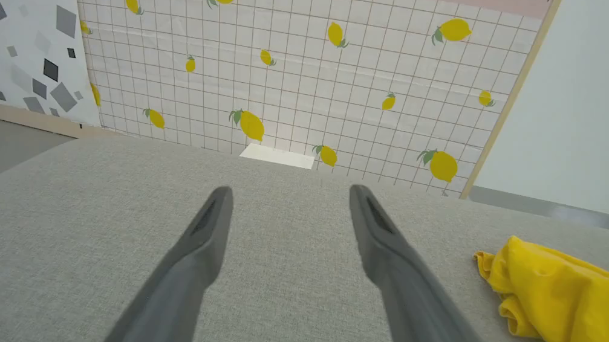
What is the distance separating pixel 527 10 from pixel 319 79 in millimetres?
512

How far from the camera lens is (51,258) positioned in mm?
217

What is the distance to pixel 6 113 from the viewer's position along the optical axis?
1.071 m

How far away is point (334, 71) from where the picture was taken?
836mm

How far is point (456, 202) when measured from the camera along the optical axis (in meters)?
0.416

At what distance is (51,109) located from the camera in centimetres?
102.7

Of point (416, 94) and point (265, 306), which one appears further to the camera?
point (416, 94)

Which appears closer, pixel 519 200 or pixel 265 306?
pixel 265 306

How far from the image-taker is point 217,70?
0.878 m

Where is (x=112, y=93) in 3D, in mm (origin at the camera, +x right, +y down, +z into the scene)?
(-661, -268, 965)

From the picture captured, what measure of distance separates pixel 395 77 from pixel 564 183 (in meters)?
0.790

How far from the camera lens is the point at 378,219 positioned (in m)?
0.092

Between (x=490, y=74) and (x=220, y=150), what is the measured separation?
81.1 cm

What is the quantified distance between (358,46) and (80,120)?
1017 millimetres

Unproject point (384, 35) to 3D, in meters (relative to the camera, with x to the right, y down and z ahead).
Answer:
(0.204, -0.348, 0.779)

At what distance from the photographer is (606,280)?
20.4cm

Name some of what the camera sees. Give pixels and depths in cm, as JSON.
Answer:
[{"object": "lemon-patterned tiled wall panel", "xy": [286, 70], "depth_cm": 85.1}, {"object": "garment", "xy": [589, 312], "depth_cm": 19.5}]

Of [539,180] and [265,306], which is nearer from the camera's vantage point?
[265,306]
